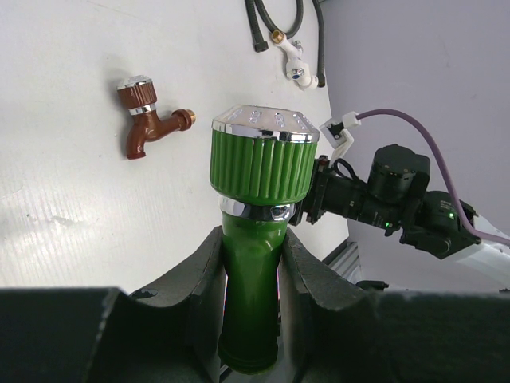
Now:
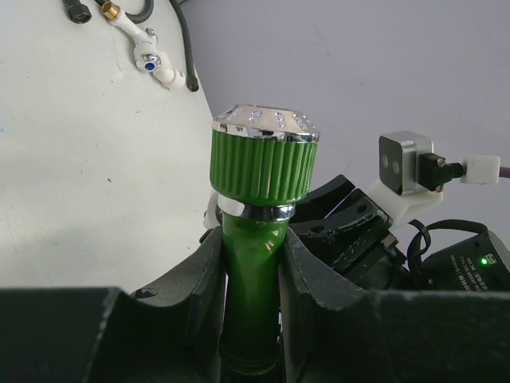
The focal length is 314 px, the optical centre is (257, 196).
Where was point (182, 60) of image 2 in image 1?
[315, 59]
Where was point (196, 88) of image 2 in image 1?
[322, 85]
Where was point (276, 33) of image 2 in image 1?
[402, 39]
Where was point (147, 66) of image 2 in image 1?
[294, 76]
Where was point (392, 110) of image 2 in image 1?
[497, 126]
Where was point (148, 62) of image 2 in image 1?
[296, 74]
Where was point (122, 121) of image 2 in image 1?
hidden
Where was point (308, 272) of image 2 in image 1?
on the gripper
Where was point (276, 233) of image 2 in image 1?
moved
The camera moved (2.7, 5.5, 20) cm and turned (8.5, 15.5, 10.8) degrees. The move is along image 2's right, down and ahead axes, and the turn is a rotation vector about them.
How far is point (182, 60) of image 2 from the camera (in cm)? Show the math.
Match in image 1: (315, 59)
Lens distortion: small
Without the rotation = (315, 59) rotated by (-8.5, -15.5, -10.8) degrees = (208, 112)
Shift in y = 112 - 60 = 52 px
Pixels from centre = 112 - 196 = -84 px
Depth = (focal length * move down - pixels from centre * move ahead) / shift = (314 * 5.5 - (-84) * 20) / 52 = (1727 - (-1680)) / 52 = 3407 / 52 = 65.5 cm
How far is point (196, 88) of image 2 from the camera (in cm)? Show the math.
Match in image 1: (322, 85)
Lens distortion: small
Without the rotation = (322, 85) rotated by (-8.5, -15.5, -10.8) degrees = (219, 134)
Shift in y = 134 - 88 = 46 px
Pixels from centre = 134 - 196 = -62 px
Depth = (focal length * move down - pixels from centre * move ahead) / shift = (314 * 5.5 - (-62) * 20) / 46 = (1727 - (-1240)) / 46 = 2967 / 46 = 64.5 cm
